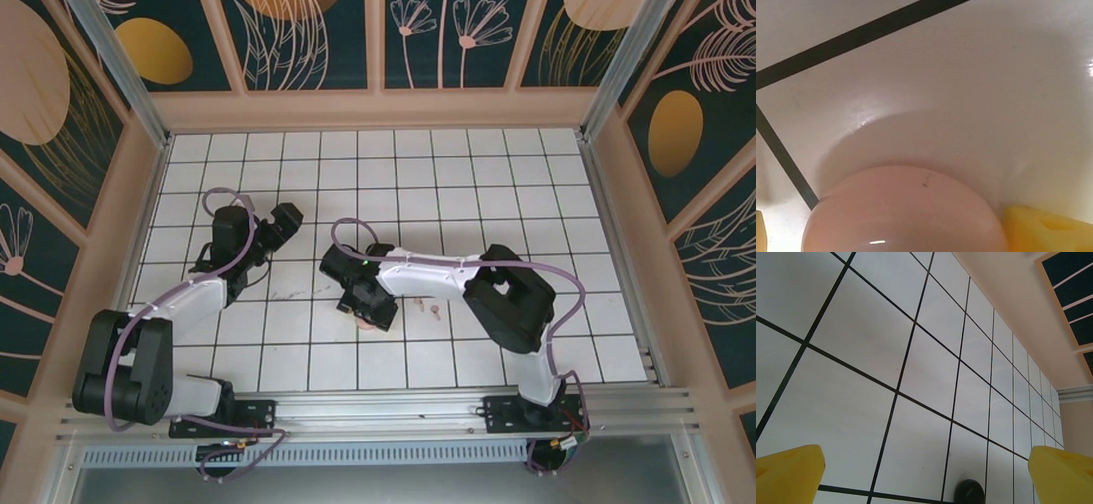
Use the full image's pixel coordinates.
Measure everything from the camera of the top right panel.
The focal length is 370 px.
The straight-line distance between the gripper tips and the pink case at pixel [906, 242] is 1.8 centimetres.
